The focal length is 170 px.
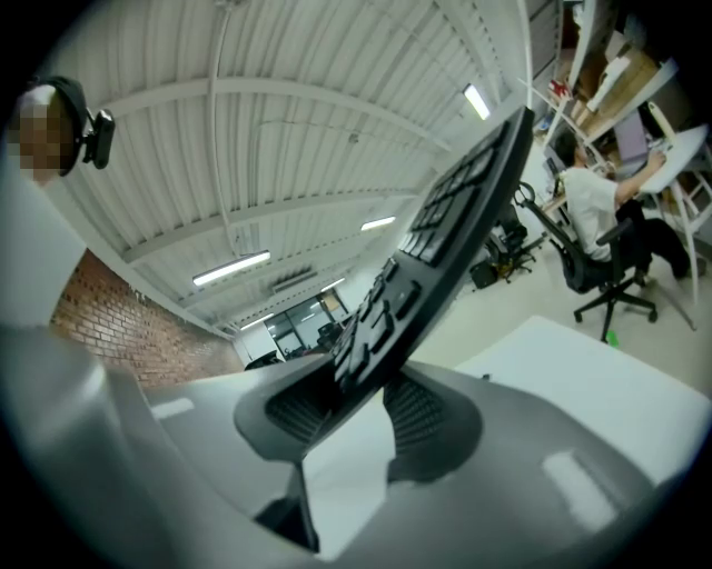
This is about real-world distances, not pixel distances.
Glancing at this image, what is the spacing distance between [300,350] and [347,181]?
14.940 ft

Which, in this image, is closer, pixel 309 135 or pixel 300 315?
pixel 309 135

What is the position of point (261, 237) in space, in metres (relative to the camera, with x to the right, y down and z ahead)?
(-1.609, -0.688, 2.531)

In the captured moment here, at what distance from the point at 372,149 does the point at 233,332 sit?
5.626 meters

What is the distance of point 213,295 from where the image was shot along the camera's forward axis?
2.632m

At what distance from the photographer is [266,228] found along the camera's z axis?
2.420 meters

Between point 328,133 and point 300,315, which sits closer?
point 328,133

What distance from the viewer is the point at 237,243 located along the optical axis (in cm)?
226.5

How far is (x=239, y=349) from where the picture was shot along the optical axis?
13.498ft

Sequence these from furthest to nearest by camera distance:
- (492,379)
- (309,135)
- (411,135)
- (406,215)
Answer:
(406,215), (411,135), (309,135), (492,379)

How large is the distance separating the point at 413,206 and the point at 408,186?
61.3 centimetres

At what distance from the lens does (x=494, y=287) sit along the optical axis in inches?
94.77

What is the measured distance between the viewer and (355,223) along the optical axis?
4131mm

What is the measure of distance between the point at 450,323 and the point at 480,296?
2.527 feet

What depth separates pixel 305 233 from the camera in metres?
3.226

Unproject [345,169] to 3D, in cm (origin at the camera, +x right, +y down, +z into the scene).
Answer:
(-20.5, -166.4, 229.6)

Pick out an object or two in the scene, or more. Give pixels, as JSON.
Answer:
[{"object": "keyboard", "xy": [444, 233]}]

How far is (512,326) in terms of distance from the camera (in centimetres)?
133.6
